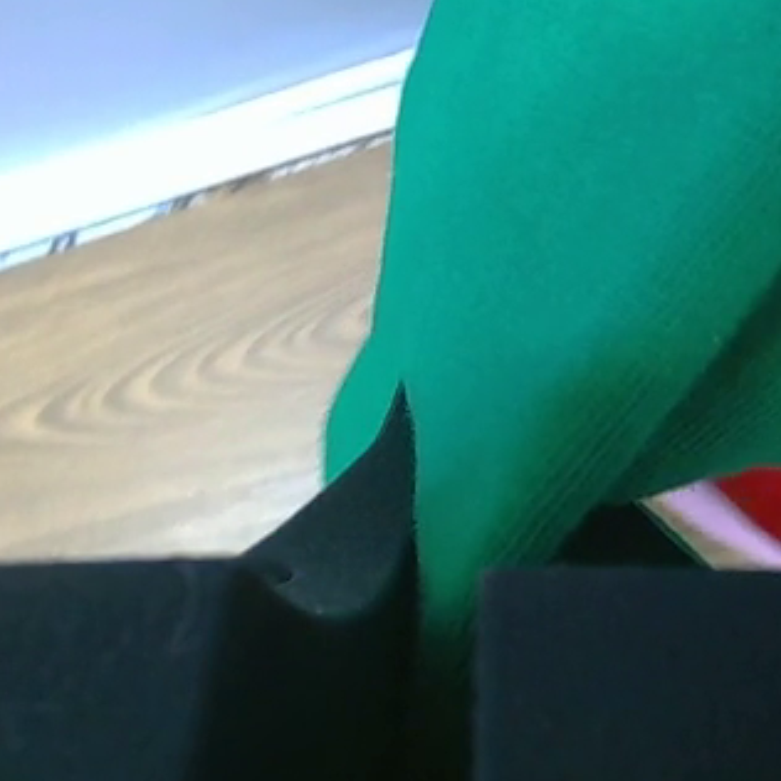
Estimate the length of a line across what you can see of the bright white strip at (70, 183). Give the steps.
Physical span ≈ 2.9 cm
Edge pixels: (62, 155), (83, 226)
Span in pixels = √((83 - 62)² + (226 - 155)²) = 74 px
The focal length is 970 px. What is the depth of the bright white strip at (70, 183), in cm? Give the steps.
Depth = focal length × physical span / span in pixels = 970 × 2.9 / 74 = 38.0 cm
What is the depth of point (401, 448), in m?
0.108
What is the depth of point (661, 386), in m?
0.093
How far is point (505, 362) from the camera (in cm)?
10.2
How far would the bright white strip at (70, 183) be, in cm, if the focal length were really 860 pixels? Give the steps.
Depth = focal length × physical span / span in pixels = 860 × 2.9 / 74 = 33.7 cm
